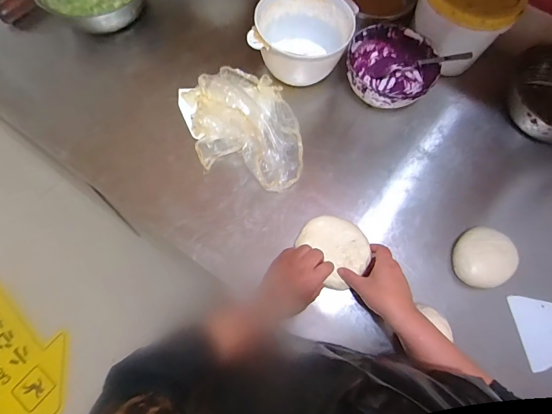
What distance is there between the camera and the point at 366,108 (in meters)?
0.77

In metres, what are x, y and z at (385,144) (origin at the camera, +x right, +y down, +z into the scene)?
(0.226, -0.130, 0.737)

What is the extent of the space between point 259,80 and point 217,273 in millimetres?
400

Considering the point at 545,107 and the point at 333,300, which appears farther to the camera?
the point at 545,107

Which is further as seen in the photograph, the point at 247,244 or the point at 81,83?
the point at 81,83

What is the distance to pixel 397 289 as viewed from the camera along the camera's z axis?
52.7cm

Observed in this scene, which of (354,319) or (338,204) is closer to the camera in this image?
(354,319)

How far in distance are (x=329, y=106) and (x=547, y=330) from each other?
0.57 meters

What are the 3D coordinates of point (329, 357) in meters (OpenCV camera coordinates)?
(0.054, 0.151, 0.356)

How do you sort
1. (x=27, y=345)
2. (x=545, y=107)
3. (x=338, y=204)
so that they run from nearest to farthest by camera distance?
1. (x=338, y=204)
2. (x=545, y=107)
3. (x=27, y=345)

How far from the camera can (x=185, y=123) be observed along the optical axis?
70.9cm

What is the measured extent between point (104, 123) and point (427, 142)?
66.8 centimetres

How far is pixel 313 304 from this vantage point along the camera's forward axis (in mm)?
596

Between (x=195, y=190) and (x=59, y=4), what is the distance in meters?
0.56

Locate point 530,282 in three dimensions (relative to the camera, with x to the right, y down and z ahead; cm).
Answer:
(49.2, 14.5, 69.5)

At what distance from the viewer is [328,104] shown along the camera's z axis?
0.78m

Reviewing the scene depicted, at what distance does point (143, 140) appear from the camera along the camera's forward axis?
694 millimetres

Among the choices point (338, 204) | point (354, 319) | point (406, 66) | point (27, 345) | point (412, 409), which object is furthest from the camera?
point (27, 345)

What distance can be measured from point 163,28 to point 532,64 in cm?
85.7

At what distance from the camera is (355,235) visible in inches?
23.94

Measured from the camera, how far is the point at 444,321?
1.863ft

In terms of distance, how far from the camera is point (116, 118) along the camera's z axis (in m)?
0.73

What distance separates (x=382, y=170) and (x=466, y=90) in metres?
0.36
